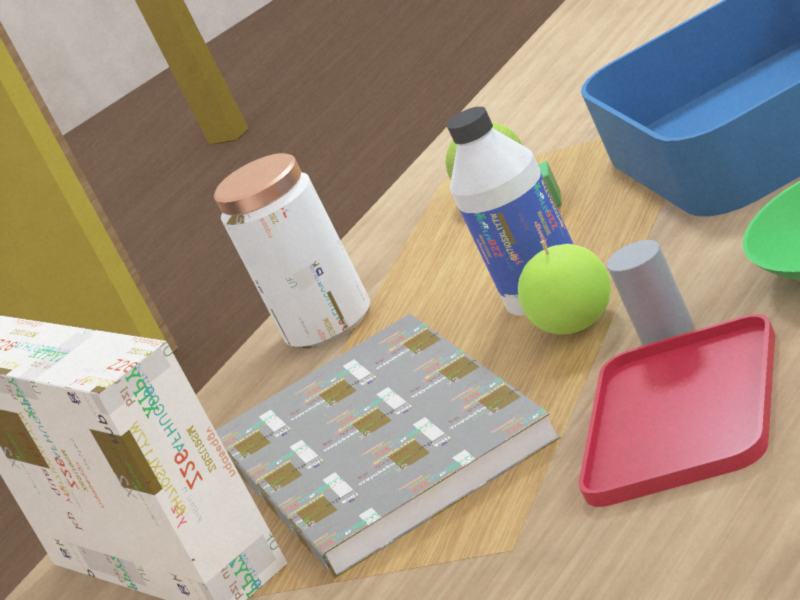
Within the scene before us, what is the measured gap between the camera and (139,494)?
1449 millimetres

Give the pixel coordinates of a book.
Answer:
[382,441]

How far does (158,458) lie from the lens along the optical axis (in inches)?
56.38

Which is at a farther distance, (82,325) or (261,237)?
(82,325)

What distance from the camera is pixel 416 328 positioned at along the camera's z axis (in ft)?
5.50

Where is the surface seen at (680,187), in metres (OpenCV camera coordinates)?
(0.203, -0.081, 1.683)

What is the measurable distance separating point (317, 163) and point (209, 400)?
2636 mm

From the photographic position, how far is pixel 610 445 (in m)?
1.45

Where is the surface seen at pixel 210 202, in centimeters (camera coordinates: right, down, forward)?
(-36.3, -18.7, 445.7)

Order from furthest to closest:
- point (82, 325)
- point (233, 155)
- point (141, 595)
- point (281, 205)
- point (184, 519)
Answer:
point (233, 155) > point (82, 325) > point (281, 205) > point (141, 595) > point (184, 519)

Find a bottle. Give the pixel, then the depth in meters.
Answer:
[502, 201], 1.622 meters

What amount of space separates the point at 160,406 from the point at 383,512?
0.16 metres

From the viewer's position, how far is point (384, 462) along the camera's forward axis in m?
1.52

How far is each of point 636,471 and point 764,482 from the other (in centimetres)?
9.4

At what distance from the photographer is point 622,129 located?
1.75m

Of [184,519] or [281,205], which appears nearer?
[184,519]

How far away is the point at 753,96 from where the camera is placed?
182.3 cm

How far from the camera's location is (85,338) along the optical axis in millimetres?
1490

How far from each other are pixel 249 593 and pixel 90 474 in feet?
0.42
